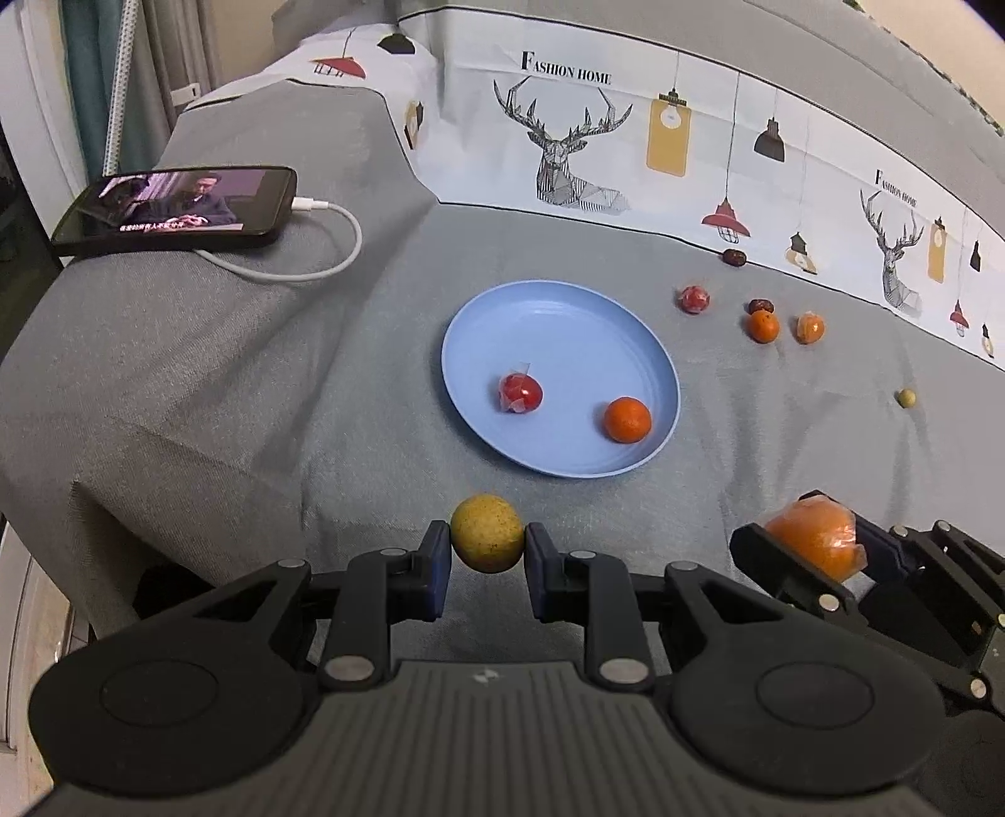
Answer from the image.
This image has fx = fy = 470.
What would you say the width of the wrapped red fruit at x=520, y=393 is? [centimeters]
3.3 cm.
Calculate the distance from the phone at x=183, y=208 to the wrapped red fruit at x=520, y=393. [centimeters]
26.5 cm.
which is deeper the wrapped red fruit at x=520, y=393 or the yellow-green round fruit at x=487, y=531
The wrapped red fruit.
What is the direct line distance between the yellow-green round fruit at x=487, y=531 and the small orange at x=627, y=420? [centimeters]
23.5 cm.
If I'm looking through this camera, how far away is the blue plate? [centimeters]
41.9 cm.
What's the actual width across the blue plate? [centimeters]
19.7 cm.
